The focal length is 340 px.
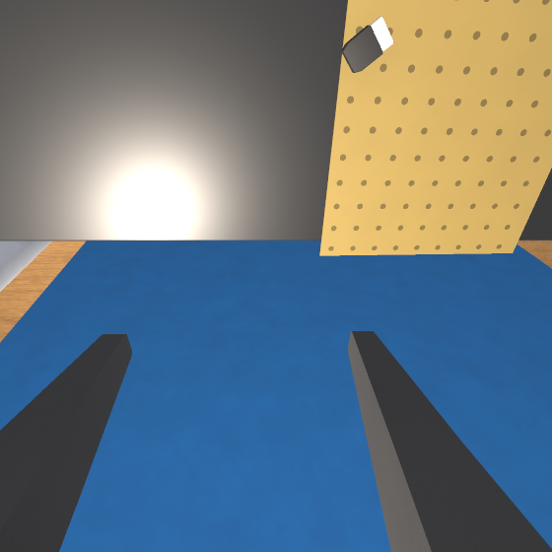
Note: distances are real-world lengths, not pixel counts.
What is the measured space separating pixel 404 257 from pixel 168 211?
0.83 m

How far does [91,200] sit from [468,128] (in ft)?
1.32

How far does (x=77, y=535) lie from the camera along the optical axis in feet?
1.37

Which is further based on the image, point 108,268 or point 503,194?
point 108,268

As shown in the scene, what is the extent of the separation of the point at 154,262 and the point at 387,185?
2.446 ft

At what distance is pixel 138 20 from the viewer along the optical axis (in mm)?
287

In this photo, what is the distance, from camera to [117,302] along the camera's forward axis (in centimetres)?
80.5

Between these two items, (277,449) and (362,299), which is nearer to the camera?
(277,449)

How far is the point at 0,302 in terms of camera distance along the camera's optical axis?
1.38 meters

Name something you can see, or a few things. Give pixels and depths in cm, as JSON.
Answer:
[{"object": "plug", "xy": [367, 45], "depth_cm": 30.0}]

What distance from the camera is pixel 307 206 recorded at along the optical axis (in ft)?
1.27

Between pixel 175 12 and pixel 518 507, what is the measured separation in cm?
69.5

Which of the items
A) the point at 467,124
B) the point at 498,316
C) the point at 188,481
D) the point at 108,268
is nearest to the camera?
the point at 467,124

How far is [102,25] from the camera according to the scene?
0.942ft

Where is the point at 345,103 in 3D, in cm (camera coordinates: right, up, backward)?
(6.7, 16.7, -33.3)

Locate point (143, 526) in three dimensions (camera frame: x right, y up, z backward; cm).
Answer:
(-16.5, -31.3, -42.8)

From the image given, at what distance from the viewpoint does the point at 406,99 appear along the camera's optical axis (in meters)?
0.33

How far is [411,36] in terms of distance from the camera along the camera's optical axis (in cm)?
30.7
